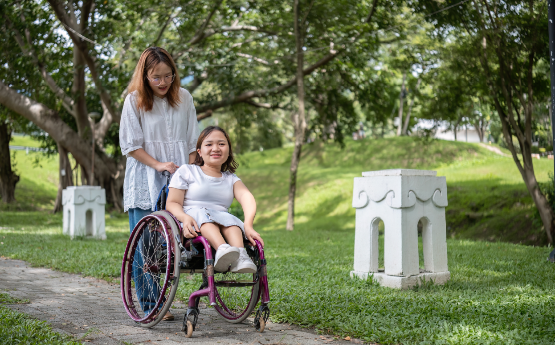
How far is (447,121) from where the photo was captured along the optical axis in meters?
15.5

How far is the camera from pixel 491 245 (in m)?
7.28

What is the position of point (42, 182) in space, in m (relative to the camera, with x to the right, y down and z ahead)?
(-12.69, 0.56, 25.97)

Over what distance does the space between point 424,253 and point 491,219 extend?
7975 mm

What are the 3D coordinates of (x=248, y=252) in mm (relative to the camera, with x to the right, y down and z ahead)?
(-182, 501, 3004)

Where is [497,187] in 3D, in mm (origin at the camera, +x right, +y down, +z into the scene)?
(6154, 429, 13461)

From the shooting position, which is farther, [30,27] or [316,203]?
[316,203]

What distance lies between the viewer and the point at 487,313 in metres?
3.22

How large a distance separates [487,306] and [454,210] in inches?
395

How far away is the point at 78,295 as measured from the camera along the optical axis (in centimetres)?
402

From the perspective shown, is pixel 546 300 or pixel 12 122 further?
pixel 12 122

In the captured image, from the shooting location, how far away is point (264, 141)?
31.6 metres

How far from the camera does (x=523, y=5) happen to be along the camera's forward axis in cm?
876

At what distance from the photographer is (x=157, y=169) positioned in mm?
3201

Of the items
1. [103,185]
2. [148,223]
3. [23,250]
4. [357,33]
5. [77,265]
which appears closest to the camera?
[148,223]

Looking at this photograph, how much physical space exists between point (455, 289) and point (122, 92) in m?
11.2

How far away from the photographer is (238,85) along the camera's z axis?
14.6 m

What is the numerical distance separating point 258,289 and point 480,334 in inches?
51.0

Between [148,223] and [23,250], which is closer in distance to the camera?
[148,223]

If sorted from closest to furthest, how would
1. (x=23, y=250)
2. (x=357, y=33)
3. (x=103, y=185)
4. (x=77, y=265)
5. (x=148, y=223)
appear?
1. (x=148, y=223)
2. (x=77, y=265)
3. (x=23, y=250)
4. (x=357, y=33)
5. (x=103, y=185)

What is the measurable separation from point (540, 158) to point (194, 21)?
1384cm

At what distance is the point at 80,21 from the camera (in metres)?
11.7

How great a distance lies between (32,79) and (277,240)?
8675 mm
